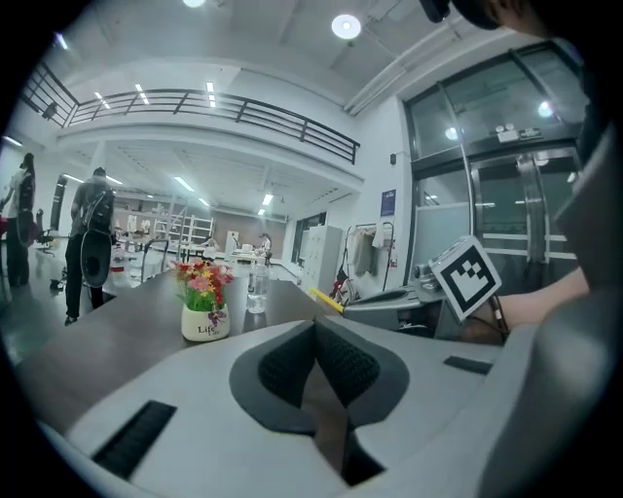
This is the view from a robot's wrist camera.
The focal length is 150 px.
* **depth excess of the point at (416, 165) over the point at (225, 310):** 1.70 m
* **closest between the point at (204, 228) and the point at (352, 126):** the point at (352, 126)
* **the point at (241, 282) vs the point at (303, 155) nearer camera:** the point at (241, 282)
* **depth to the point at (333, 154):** 2.84 m
